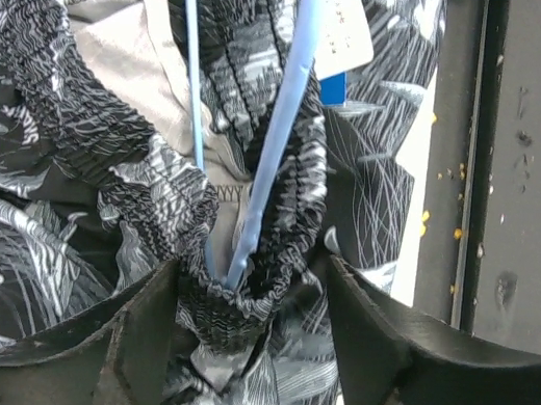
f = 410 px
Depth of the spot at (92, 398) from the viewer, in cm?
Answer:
6.8
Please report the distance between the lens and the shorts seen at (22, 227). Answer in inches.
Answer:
6.1
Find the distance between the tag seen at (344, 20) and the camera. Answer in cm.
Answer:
16.0
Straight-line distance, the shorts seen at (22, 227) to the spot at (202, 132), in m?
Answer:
0.081
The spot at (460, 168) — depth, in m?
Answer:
0.202
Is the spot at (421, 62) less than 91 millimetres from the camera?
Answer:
No.
